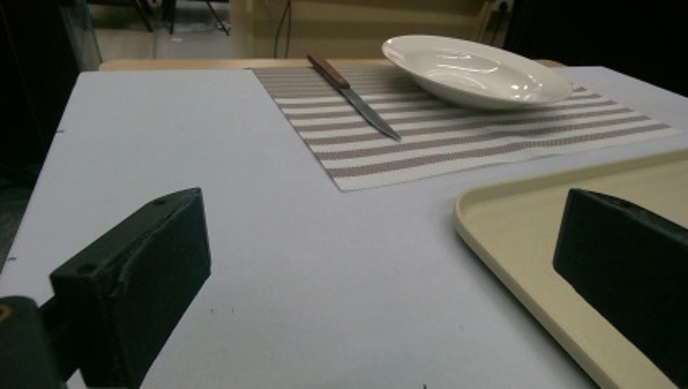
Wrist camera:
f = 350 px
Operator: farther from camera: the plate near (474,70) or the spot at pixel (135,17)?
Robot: The spot at pixel (135,17) is farther.
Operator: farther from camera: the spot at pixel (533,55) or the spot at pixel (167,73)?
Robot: The spot at pixel (533,55) is farther.
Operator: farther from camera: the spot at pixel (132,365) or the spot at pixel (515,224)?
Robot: The spot at pixel (515,224) is farther.
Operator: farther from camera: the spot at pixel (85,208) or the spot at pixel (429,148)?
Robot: The spot at pixel (429,148) is farther.
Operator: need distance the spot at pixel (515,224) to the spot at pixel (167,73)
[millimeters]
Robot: It comes to 341 millimeters.
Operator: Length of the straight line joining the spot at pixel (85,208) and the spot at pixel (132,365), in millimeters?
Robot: Roughly 170 millimeters in a straight line.
